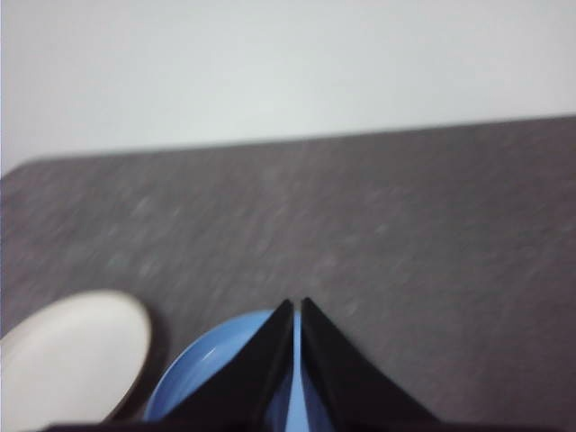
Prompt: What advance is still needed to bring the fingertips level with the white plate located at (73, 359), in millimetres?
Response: 263 millimetres.

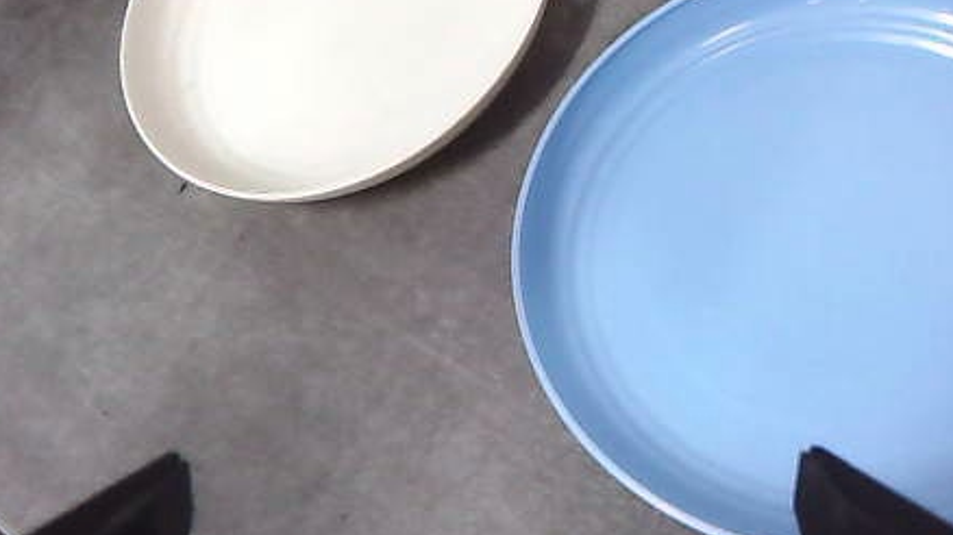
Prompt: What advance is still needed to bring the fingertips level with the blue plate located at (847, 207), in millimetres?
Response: 199 millimetres.

